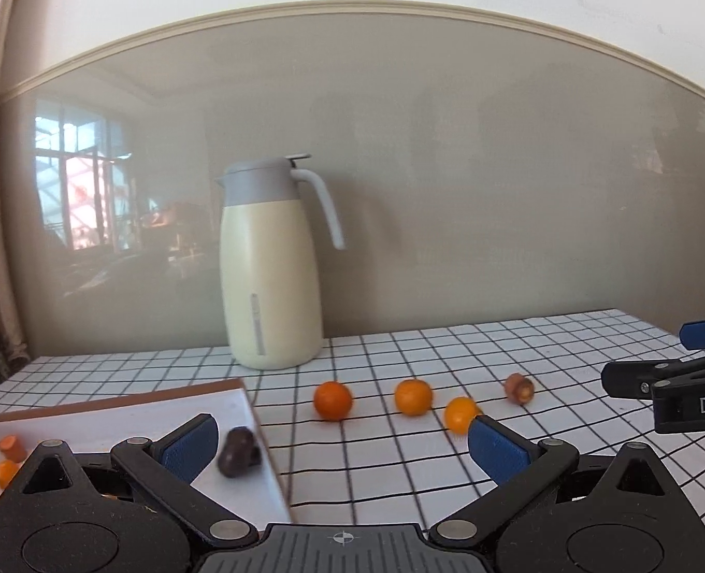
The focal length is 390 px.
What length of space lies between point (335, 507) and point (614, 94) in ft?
2.912

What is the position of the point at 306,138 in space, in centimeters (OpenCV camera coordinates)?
(-7.1, -23.8, 58.7)

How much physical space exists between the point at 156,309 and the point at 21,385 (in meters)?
0.283

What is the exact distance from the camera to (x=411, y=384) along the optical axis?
0.374 meters

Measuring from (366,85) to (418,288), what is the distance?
0.352 metres

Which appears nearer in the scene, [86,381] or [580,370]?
[580,370]

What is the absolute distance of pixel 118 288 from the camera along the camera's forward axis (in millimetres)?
601

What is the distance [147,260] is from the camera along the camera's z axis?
0.598 m

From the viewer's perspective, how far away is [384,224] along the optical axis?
623mm

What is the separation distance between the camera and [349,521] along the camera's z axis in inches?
9.31

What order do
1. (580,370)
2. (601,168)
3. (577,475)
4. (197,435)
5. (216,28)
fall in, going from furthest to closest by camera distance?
(601,168), (216,28), (580,370), (197,435), (577,475)

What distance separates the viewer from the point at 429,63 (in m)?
0.577

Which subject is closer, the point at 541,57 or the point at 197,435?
the point at 197,435

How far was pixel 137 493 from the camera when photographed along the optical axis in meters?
0.069

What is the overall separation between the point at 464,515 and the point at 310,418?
33.9 centimetres

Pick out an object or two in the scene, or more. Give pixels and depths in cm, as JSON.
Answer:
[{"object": "grey lid", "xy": [257, 186], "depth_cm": 46.4}]

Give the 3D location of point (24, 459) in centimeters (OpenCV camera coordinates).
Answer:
(-34.4, 17.0, 26.4)

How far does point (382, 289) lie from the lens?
0.641m
